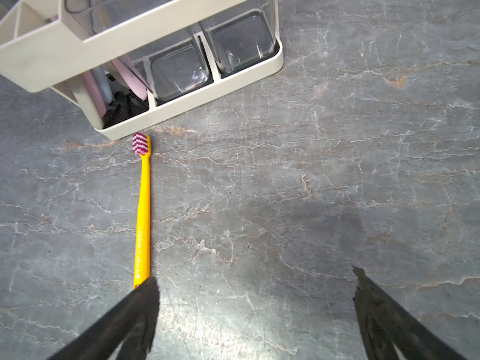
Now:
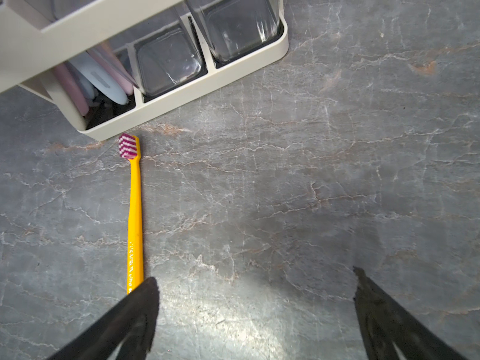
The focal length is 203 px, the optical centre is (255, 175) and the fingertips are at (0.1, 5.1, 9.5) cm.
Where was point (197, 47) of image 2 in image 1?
[205, 61]
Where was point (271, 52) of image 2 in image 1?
[268, 66]
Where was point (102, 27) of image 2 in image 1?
[131, 40]
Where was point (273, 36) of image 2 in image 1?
[270, 53]
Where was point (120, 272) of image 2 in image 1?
[127, 256]
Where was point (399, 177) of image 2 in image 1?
[377, 170]
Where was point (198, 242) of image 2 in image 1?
[201, 229]
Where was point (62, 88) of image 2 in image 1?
[87, 92]
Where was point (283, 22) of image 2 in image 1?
[279, 42]
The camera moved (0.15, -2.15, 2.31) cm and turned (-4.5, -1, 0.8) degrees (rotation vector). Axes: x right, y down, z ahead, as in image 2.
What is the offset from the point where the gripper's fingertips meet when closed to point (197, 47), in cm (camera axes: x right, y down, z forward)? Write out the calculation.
In image 1: (205, 61)
Lens distortion: small
With the camera's turn undone = (205, 61) rotated by (4.5, 1, -0.8) degrees = (205, 40)
Disparity in x = 205 - 197 = 8 px, too small to triangulate
Depth by eye ≈ 19.3 cm
Right of the camera ≈ -5.5 cm
Down from the camera ≈ -11.3 cm
Offset = (right, down, depth) - fingertips = (-5.5, -11.3, 19.3) - (0.1, 5.1, 9.5) = (-5.6, -16.4, 9.8) cm
Would the fingertips close on that exact spot? no
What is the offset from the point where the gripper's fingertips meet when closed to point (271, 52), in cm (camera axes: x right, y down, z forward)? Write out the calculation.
In image 1: (268, 66)
Lens distortion: small
With the camera's turn undone = (268, 66) rotated by (4.5, 1, -0.8) degrees = (271, 44)
Disparity in y = 44 - 52 = -8 px, too small to triangulate
Depth by eye ≈ 19.0 cm
Right of the camera ≈ 1.5 cm
Down from the camera ≈ -10.8 cm
Offset = (right, down, depth) - fingertips = (1.5, -10.8, 19.0) - (0.1, 5.1, 9.5) = (1.4, -15.9, 9.5) cm
Would the fingertips close on that exact spot? no
